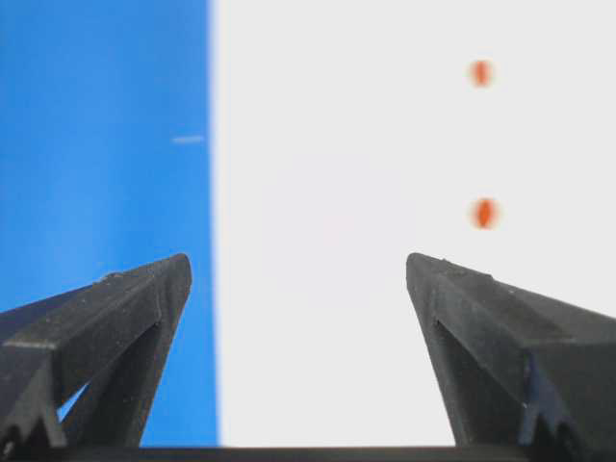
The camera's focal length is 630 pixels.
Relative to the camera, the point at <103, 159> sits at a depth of 26.9 centimetres.
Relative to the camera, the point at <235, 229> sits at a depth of 27.0 centimetres.
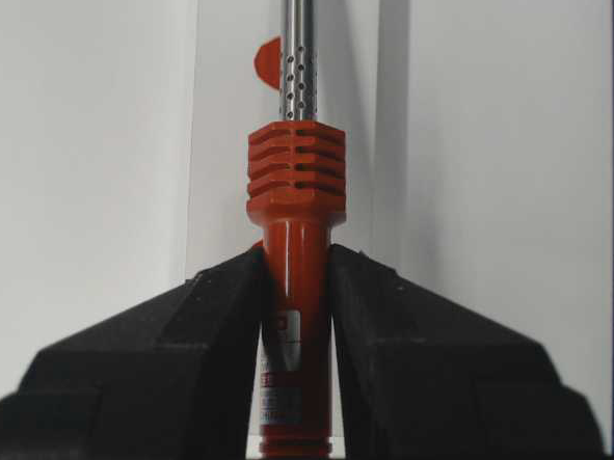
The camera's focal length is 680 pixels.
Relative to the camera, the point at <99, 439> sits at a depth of 6.7 centimetres.
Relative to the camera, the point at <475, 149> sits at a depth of 22.3 centimetres.
